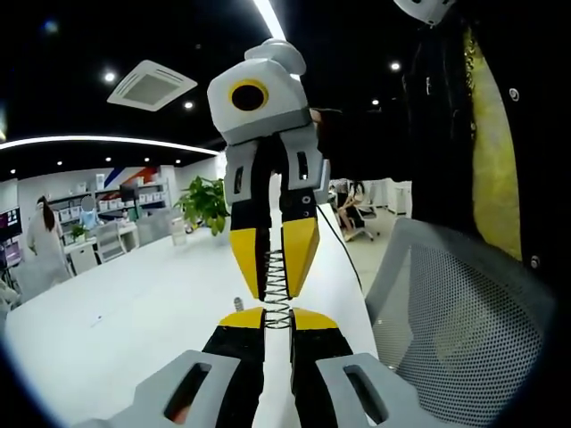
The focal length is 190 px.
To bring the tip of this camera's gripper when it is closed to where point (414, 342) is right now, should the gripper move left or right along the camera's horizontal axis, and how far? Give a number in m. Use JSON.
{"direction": "right", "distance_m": 0.169}

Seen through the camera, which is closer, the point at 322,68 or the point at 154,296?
the point at 154,296

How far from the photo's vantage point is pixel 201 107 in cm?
324.7

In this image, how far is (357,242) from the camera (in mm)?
2932

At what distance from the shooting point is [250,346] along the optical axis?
0.066 metres

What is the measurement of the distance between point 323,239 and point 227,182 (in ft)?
2.104

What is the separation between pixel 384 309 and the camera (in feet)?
0.890

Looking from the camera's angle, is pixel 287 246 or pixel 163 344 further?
pixel 163 344

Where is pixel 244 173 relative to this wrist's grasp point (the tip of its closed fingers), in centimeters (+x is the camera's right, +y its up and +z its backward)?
(-3.2, 9.7, -3.0)

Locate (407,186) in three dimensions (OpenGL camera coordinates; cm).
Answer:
(284.1, 78.3, -348.2)

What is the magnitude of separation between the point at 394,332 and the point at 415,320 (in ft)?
0.160

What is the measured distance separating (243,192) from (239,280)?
0.394m

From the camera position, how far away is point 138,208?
11.166 ft

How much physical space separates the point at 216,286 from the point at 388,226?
12.635 ft

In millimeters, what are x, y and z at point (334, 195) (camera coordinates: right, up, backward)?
(984, 476, -3332)

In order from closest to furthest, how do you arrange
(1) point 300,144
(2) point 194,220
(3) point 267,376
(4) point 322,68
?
(1) point 300,144, (3) point 267,376, (2) point 194,220, (4) point 322,68

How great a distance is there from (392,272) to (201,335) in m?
0.351

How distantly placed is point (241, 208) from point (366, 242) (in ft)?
10.338

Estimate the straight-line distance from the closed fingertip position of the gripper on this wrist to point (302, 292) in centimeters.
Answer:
29.2

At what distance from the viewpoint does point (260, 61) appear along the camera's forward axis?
9.5cm

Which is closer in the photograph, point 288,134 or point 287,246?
point 287,246

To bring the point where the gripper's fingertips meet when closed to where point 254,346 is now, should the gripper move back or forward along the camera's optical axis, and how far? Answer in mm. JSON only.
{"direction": "back", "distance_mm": 50}

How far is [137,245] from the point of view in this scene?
246.5cm

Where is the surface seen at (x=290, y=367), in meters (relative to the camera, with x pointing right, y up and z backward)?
(0.013, -0.193, -0.195)

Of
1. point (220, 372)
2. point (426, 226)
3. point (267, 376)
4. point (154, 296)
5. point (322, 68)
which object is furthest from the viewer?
point (322, 68)

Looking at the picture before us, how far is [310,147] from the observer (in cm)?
13.6

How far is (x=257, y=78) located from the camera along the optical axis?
0.333 feet
